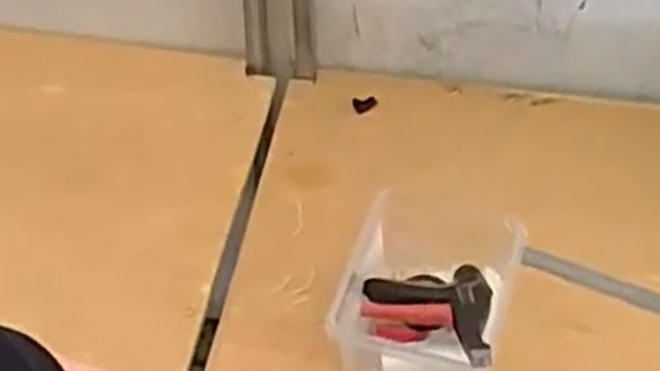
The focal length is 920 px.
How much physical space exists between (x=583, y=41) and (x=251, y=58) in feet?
1.493

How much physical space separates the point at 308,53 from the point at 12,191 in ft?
1.440

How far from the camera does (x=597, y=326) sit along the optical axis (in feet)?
3.216

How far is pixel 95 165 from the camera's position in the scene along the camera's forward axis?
115.1cm

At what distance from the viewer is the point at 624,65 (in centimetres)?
123.4

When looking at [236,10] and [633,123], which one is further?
[236,10]

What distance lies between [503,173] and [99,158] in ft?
1.653

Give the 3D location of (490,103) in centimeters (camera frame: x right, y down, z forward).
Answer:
(21.6, -11.0, 123.4)

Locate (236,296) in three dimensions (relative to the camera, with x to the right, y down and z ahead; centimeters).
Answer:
(-10.6, 12.6, 105.3)

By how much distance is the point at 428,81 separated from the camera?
125.3 cm

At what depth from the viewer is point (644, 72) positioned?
1.229m

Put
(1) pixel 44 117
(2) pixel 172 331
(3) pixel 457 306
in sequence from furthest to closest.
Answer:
(1) pixel 44 117 → (2) pixel 172 331 → (3) pixel 457 306

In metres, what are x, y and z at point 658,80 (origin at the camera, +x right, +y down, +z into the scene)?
(0.444, -0.142, 1.234)

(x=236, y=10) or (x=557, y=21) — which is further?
(x=236, y=10)

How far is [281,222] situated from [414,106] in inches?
9.97

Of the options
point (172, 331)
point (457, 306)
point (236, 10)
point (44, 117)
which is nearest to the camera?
point (457, 306)

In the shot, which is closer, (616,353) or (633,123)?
(616,353)

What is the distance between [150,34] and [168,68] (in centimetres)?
22.3

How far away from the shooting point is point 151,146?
1165mm

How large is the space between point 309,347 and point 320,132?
33.7 cm

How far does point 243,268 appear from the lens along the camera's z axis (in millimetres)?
1098

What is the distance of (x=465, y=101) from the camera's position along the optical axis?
123.8 cm

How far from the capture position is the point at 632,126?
1.198m
